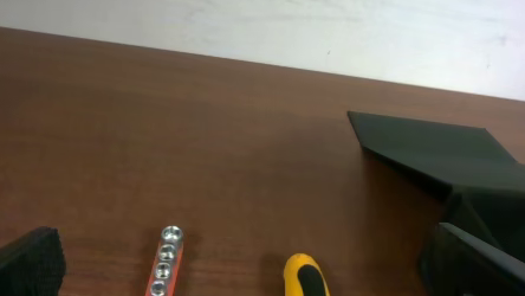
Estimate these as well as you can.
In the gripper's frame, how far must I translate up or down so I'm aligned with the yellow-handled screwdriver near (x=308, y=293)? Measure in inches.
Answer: Move 5.5 in down.
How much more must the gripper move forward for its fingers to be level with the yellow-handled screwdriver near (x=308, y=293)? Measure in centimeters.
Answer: 9.6 cm from the fingertips.
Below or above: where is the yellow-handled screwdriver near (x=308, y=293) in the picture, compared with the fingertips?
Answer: The yellow-handled screwdriver near (x=308, y=293) appears below the fingertips in the picture.
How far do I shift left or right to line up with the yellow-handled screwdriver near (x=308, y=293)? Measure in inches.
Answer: 1.5 in to the right, approximately.
